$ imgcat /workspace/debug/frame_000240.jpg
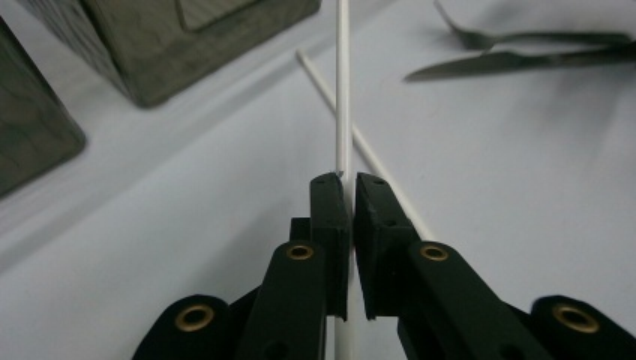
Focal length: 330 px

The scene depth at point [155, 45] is 15.3 cm.
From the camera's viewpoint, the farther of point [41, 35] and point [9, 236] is point [41, 35].
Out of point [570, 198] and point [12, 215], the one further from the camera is point [570, 198].
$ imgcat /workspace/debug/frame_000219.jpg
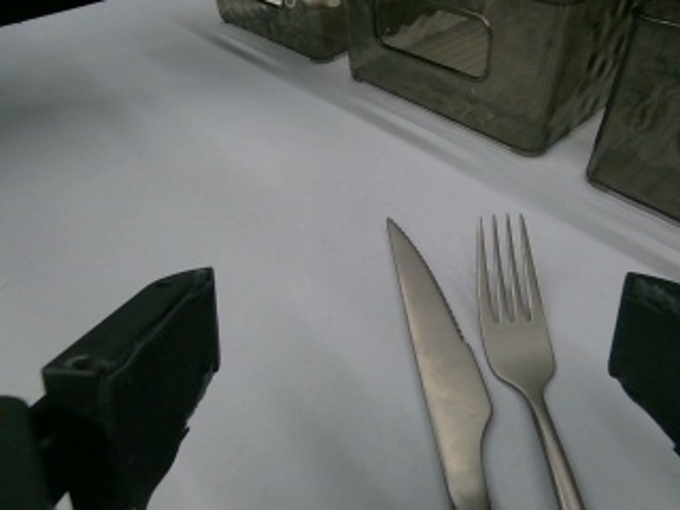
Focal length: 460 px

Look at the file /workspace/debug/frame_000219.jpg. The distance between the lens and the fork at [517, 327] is 16.4 cm.
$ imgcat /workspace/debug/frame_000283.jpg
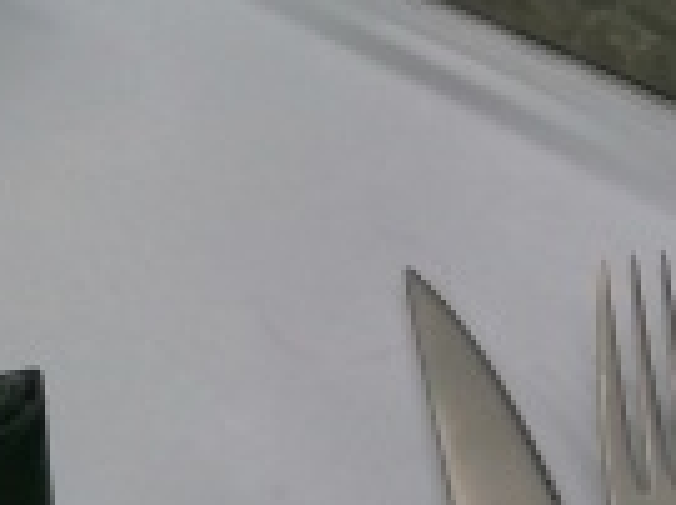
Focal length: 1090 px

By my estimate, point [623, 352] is 20.4 cm from the camera.
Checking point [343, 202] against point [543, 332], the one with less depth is point [543, 332].
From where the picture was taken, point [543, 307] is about 21.5 cm away.
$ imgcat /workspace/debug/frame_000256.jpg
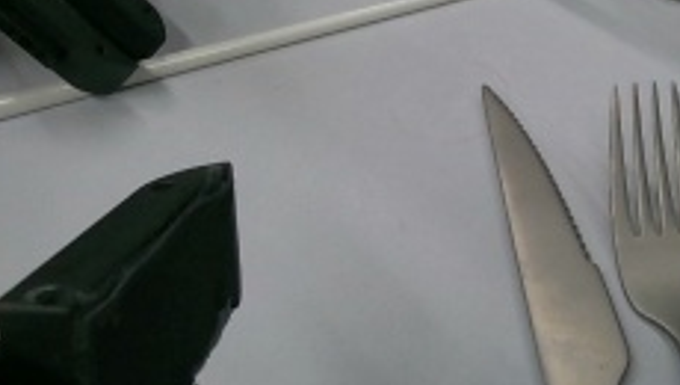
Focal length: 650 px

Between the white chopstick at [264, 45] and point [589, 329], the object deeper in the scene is the white chopstick at [264, 45].
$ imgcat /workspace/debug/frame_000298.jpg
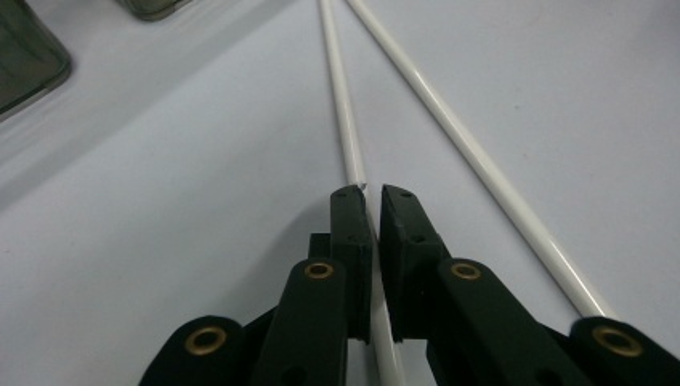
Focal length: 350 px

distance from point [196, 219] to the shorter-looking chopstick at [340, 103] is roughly 6.7 cm
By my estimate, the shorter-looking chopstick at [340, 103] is 13.4 cm from the camera.
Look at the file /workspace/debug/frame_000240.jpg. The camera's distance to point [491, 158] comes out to 19.0 cm.
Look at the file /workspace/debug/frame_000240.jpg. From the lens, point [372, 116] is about 19.6 cm away.
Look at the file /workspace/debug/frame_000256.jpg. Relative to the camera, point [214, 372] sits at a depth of 16.5 cm.
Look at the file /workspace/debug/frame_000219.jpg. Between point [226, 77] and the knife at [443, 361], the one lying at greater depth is point [226, 77].
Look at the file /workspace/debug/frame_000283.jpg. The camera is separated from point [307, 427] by 20.0 cm.
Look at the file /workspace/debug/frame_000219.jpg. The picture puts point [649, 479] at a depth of 12.6 cm.
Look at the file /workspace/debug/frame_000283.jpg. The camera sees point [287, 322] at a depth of 22.3 cm.
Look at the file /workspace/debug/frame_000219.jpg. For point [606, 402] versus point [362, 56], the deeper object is point [362, 56].
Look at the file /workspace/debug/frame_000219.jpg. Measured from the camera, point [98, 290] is 20.9 cm away.
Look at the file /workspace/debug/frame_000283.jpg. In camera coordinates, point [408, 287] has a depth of 22.3 cm.
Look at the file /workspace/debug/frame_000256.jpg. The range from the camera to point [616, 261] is 15.8 cm.
